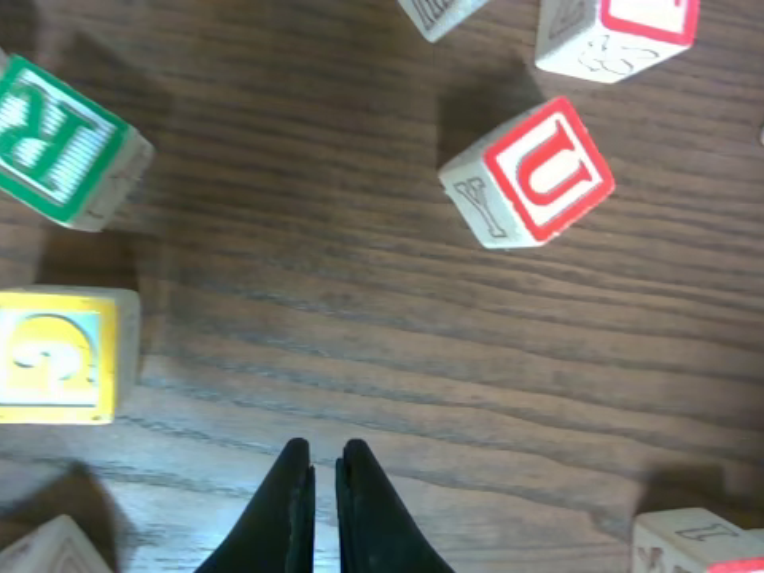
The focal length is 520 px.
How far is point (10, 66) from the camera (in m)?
0.11
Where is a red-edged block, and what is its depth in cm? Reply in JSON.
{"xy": [607, 38], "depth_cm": 14.2}
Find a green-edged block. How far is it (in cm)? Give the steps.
Position in the image: (40, 144)
Opposite edges: (11, 192), (76, 92)
Apparent size = sqrt((76 - 11)^2 + (192 - 92)^2) = 119 px
Actual size: about 2.7 cm
Distance from the camera = focal length * actual size / apparent size = 520 * 2.7 / 119 = 11.8 cm
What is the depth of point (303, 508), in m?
0.08
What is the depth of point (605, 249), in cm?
17.4
